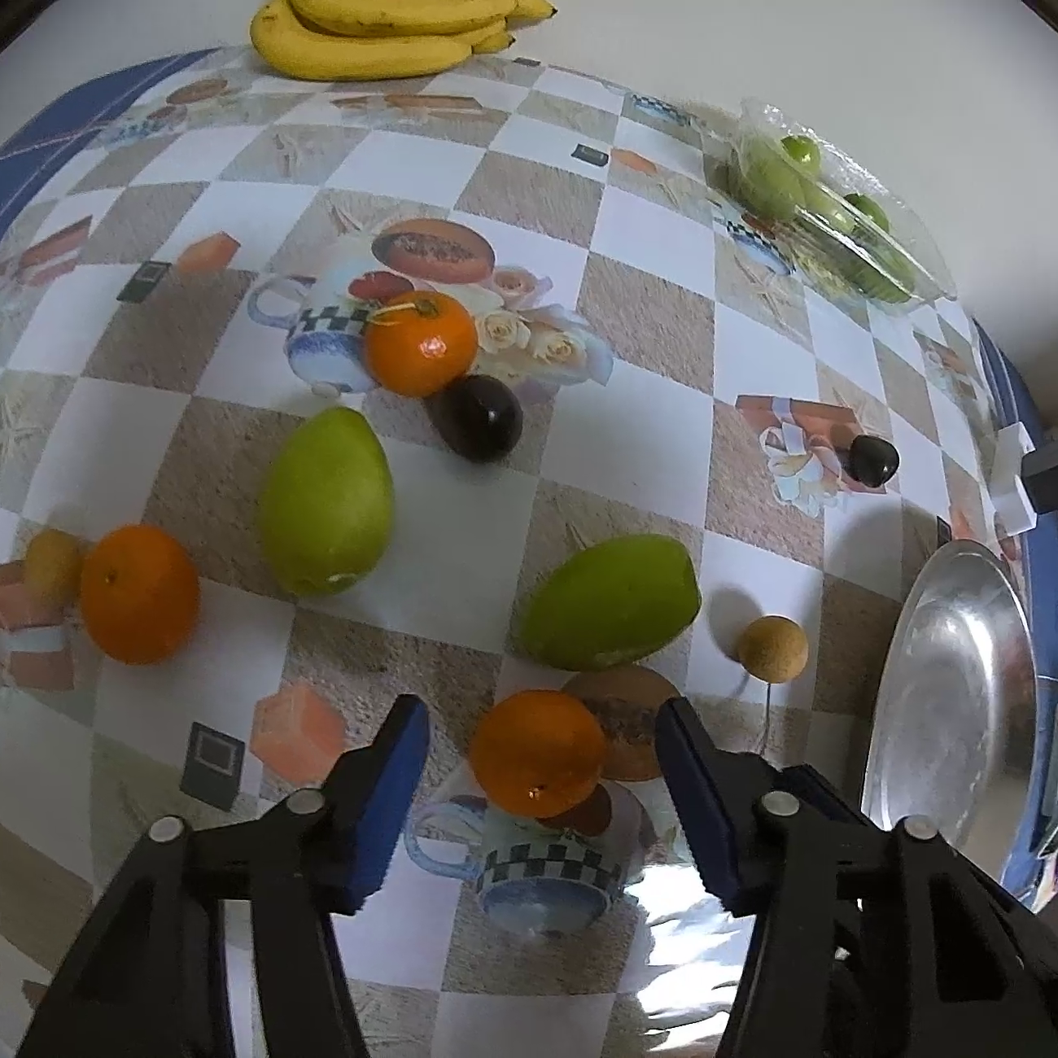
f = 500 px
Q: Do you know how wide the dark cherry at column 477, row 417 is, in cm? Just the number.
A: 2.6
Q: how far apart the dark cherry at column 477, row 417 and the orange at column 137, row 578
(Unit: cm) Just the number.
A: 10.9
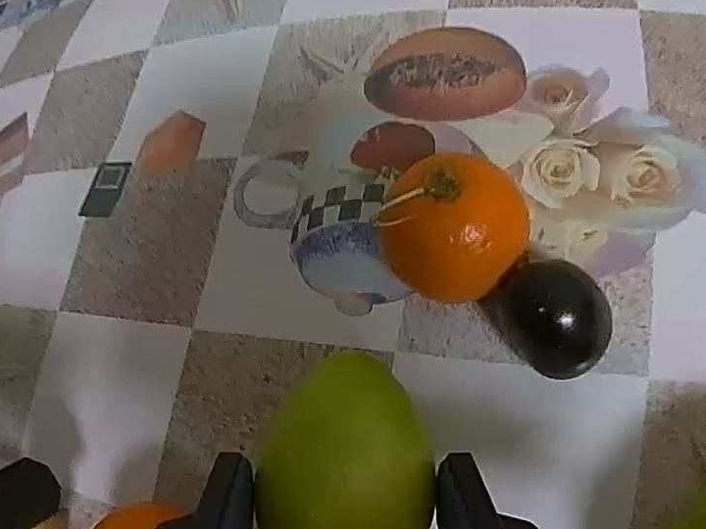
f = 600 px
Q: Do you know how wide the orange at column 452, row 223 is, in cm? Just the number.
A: 3.4
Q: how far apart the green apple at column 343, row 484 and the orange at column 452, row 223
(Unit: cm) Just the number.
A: 6.2
